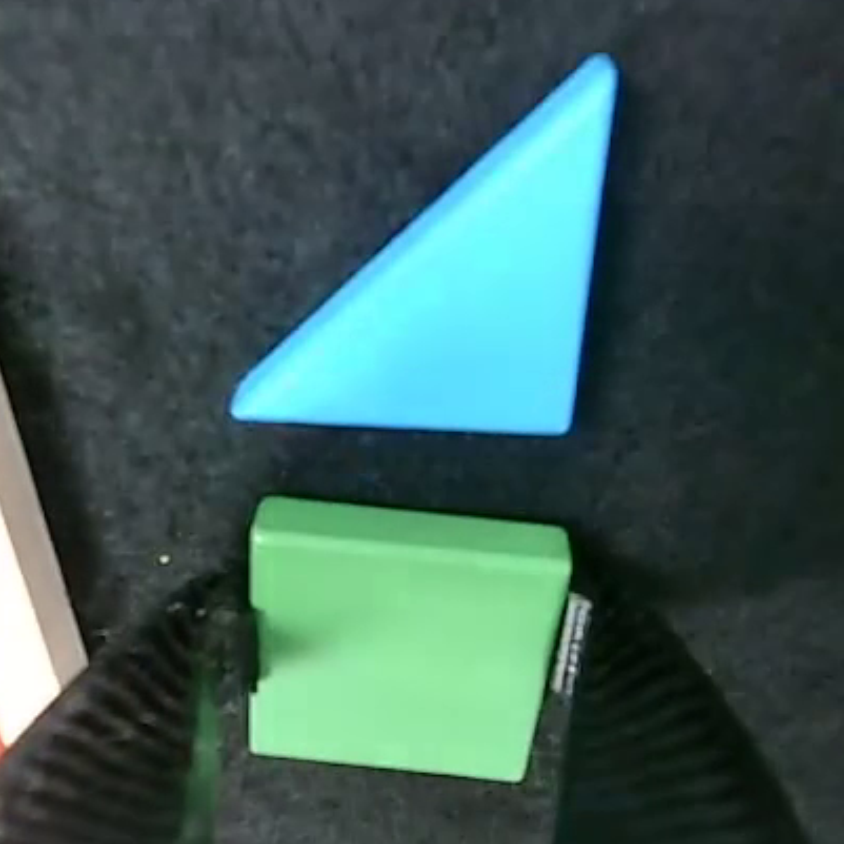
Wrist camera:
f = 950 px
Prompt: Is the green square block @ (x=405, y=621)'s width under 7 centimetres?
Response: Yes.

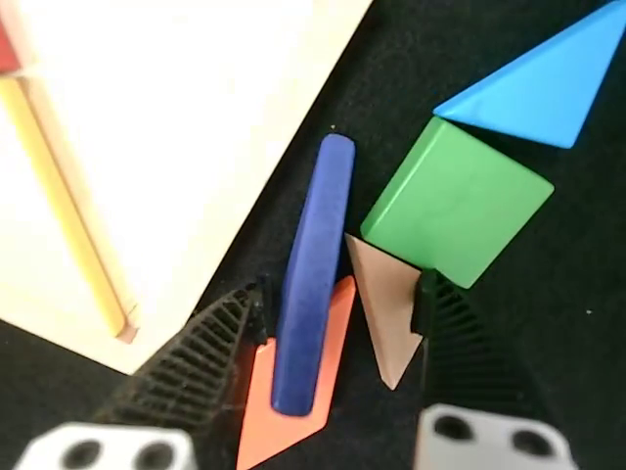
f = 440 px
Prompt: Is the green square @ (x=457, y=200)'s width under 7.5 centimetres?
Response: Yes.

